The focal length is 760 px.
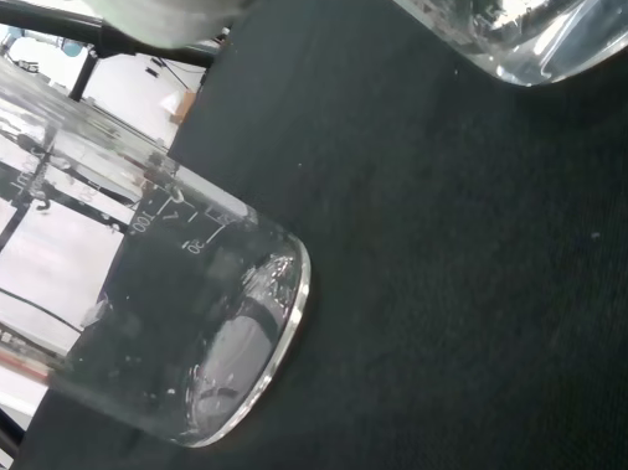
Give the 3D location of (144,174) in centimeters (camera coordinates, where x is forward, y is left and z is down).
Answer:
(18.1, 4.0, -1.5)

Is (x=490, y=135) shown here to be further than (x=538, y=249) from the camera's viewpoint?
Yes

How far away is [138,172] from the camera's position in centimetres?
18.0

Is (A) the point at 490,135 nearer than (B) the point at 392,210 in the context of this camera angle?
Yes

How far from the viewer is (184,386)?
0.183 metres

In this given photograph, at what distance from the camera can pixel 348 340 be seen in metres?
0.160

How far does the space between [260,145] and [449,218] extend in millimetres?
183

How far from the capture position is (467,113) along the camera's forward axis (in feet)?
0.553

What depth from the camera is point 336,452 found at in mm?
140

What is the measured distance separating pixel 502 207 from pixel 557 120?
0.059ft

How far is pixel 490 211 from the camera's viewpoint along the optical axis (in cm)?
13.9

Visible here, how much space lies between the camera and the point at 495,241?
13.2 cm

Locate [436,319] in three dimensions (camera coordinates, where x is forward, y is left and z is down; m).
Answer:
(0.135, -0.022, 0.015)

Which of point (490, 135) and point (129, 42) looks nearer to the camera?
point (490, 135)

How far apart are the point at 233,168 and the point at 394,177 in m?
0.171

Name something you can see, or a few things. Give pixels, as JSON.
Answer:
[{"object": "beaker", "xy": [93, 301]}]

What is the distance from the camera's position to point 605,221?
0.364 ft
